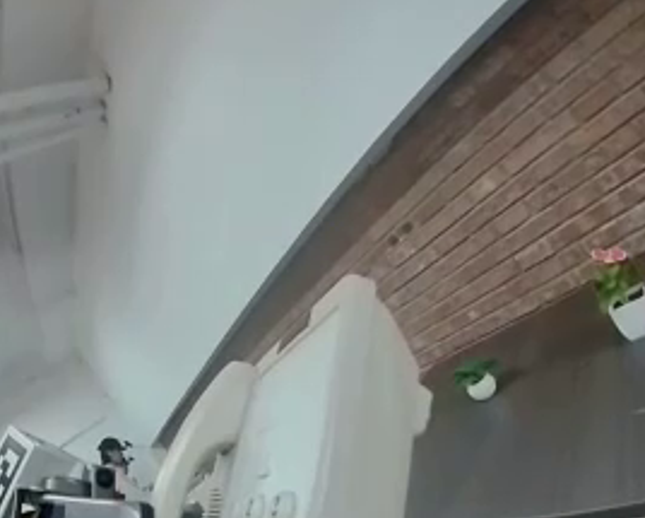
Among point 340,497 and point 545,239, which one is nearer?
point 340,497

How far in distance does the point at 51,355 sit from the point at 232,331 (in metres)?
3.552

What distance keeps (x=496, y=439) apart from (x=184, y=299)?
184.1cm

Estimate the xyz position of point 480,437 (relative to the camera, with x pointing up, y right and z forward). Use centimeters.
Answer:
(-30.7, 29.5, 57.6)

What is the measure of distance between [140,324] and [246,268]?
1479 mm

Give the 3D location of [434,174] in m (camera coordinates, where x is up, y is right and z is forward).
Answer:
(0.261, 0.331, 1.121)

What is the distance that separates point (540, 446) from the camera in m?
0.431

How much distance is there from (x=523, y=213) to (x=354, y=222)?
56.5 cm

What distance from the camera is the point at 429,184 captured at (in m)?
1.141

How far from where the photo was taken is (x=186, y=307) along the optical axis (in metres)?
2.021

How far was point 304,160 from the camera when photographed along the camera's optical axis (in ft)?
4.024

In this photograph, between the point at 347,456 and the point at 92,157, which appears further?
the point at 92,157

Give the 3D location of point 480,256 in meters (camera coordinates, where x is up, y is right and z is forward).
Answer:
(0.024, 0.477, 1.096)

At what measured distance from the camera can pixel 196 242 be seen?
1744 millimetres

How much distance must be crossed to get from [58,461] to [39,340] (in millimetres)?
4459

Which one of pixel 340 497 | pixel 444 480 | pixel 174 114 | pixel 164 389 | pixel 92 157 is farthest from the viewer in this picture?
pixel 164 389

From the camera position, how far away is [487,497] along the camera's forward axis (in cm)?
40.6

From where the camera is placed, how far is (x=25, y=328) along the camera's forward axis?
3137mm

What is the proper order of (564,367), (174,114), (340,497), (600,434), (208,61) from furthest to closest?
(174,114) > (208,61) > (564,367) > (600,434) > (340,497)

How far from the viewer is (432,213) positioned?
1.160 metres

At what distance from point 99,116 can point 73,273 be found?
198.6 centimetres

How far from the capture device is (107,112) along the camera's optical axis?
74.38 inches

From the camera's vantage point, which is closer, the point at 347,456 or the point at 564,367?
the point at 347,456
